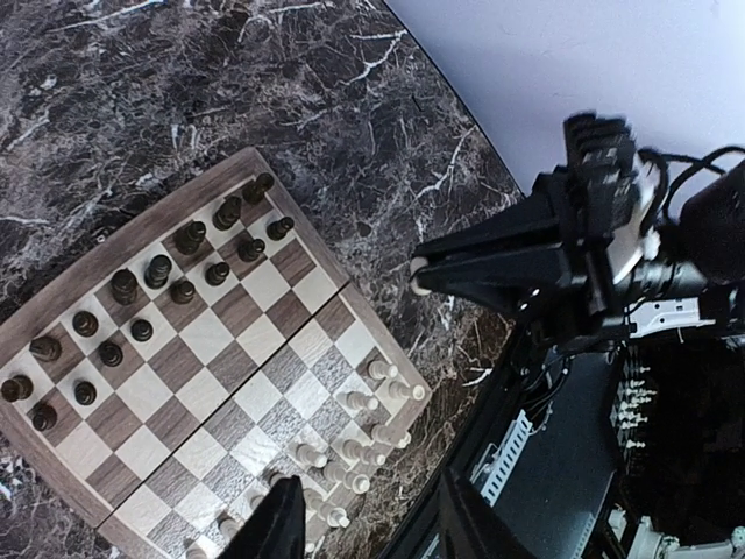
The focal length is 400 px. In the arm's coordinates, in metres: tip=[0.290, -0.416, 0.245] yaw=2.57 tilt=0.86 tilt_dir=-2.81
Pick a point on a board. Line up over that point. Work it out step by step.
Board: pixel (241, 377)
Spot straight below the gripper: (200, 411)
Gap right in the image ≈ 0.031 m
Gap up in the image ≈ 0.025 m
Image right, in the arm's axes = (cos(yaw), sin(yaw)) = (cos(2.57), sin(2.57)) = (-0.841, 0.541)
Image up, in the arm's axes = (-sin(yaw), cos(yaw)) = (-0.541, -0.841)
Move = gap right * image right + gap up * image up = 0.031 * (-0.841, 0.541) + 0.025 * (-0.541, -0.841) = (-0.040, -0.004) m
Goal = tip + move = (0.290, -0.416) + (-0.040, -0.004) = (0.250, -0.420) m
Distance to move = sqrt((-0.040)^2 + (-0.004)^2) = 0.040 m
Lined up before the move (within 0.02 m)? 0.040 >= 0.02, so no
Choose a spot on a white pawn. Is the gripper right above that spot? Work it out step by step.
White pawn: pixel (378, 369)
Spot straight below the gripper: (200, 411)
Gap right in the image ≈ 0.151 m
Gap up in the image ≈ 0.032 m
Image right, in the arm's axes = (cos(yaw), sin(yaw)) = (cos(2.57), sin(2.57)) = (-0.841, 0.541)
Image up, in the arm's axes = (-sin(yaw), cos(yaw)) = (-0.541, -0.841)
Move = gap right * image right + gap up * image up = 0.151 * (-0.841, 0.541) + 0.032 * (-0.541, -0.841) = (-0.144, 0.055) m
Goal = tip + move = (0.290, -0.416) + (-0.144, 0.055) = (0.146, -0.361) m
Distance to move = sqrt((-0.144)^2 + 0.055^2) = 0.154 m
Lined up (within 0.02 m)? 0.154 >= 0.02, so no
